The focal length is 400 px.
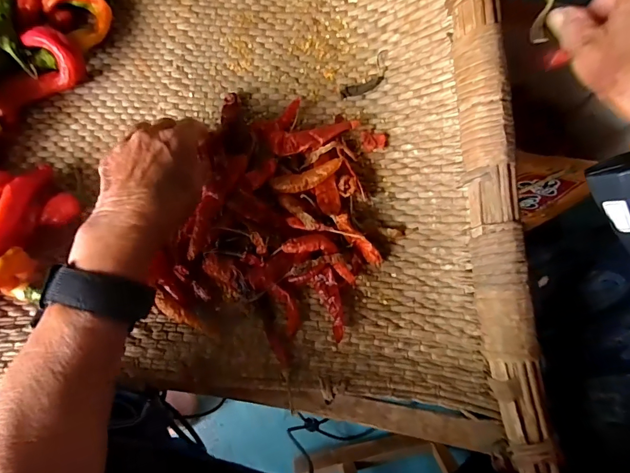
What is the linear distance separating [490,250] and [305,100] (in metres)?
0.235

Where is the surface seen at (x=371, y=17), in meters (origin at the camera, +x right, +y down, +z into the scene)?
(0.061, -0.235, 0.435)

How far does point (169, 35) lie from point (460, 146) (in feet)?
1.062

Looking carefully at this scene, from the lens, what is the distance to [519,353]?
30.8cm

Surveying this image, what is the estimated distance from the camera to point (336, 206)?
1.219 ft

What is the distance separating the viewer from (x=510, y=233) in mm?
318

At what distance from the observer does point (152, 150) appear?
297 mm

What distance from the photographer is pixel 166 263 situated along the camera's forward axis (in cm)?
36.5

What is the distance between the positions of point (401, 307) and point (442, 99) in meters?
0.194

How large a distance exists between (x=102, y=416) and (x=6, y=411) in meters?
0.056

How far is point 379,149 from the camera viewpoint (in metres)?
0.400

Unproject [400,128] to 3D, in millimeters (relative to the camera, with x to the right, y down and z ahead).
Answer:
(83, -105, 394)

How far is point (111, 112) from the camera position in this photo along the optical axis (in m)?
0.408

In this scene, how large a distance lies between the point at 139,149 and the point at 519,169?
0.483 metres

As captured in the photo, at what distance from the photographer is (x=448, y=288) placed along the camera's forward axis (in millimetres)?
349

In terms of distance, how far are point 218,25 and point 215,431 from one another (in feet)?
1.979

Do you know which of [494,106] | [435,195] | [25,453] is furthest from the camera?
[435,195]

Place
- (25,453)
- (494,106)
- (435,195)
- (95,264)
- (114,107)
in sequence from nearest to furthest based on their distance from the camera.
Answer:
1. (25,453)
2. (95,264)
3. (494,106)
4. (435,195)
5. (114,107)

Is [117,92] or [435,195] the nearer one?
[435,195]

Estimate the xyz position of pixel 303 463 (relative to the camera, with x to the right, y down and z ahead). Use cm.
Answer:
(-1.8, 36.3, 64.6)

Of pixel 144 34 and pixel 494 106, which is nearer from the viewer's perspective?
pixel 494 106

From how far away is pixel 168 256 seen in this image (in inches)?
14.45

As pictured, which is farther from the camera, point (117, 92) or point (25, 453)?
point (117, 92)
